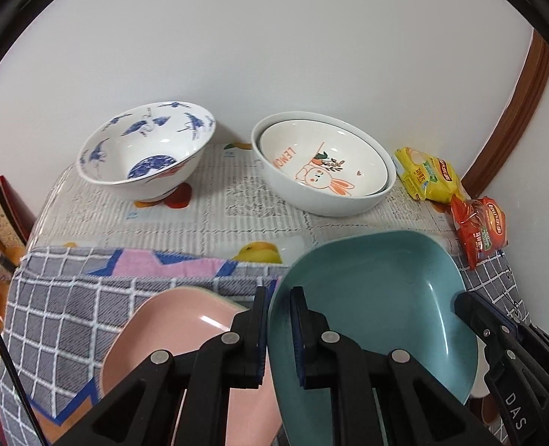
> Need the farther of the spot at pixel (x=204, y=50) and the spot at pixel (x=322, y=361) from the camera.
spot at pixel (x=204, y=50)
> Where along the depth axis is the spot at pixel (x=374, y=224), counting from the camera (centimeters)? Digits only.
29.9
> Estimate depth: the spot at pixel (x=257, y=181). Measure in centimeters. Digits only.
31.9
